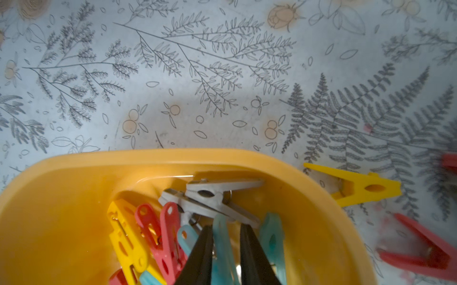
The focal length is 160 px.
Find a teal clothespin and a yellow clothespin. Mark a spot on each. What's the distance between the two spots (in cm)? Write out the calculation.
Teal clothespin: pixel (222, 237), depth ≈ 9.3 cm
Yellow clothespin: pixel (358, 187), depth ≈ 10.1 cm
Difference across the image ≈ 8.9 cm
Depth difference = 10.1 - 9.3 = 0.8 cm
Straight-line distance = √(difference across the image² + depth difference²) = √(8.9² + 0.8²) = 8.9 cm
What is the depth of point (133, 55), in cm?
14.0
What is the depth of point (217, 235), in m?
0.093
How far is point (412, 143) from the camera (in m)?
0.109
